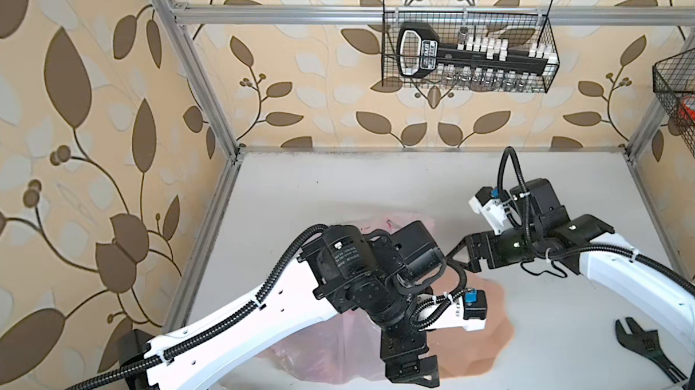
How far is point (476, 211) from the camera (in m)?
0.78
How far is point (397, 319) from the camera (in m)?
0.52
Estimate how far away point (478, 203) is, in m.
0.78
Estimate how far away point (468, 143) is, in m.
1.25
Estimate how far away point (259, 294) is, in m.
0.42
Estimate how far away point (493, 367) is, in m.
0.80
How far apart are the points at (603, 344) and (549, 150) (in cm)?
58.5
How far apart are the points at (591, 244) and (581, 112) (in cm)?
69.4
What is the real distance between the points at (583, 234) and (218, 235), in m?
0.86
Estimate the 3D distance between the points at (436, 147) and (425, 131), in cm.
6.7
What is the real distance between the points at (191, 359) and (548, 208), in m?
0.52
